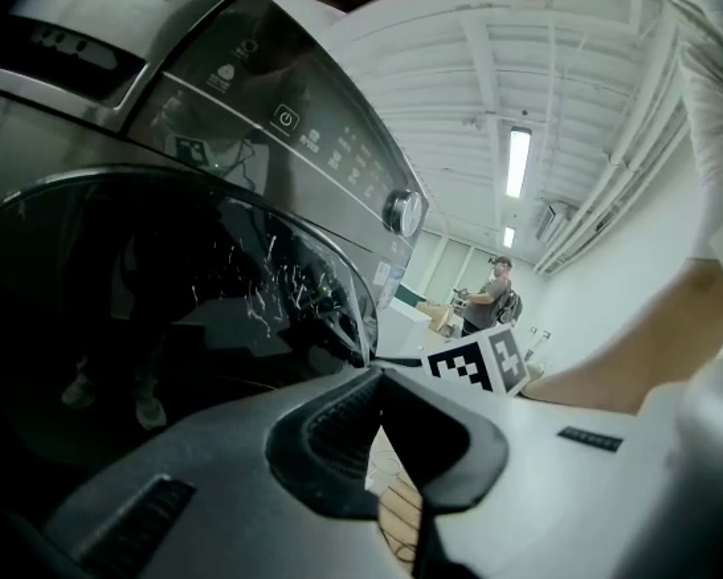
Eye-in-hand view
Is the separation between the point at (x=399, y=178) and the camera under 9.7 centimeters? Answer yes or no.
no

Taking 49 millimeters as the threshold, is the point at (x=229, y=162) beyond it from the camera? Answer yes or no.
yes

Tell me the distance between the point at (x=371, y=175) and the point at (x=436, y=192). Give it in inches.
roughly 173.0 inches

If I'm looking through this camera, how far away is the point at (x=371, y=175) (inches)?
roughly 7.6 inches

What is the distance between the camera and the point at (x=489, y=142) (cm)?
roughly 173.2 centimeters

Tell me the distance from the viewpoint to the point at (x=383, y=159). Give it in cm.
roughly 19.7 centimeters

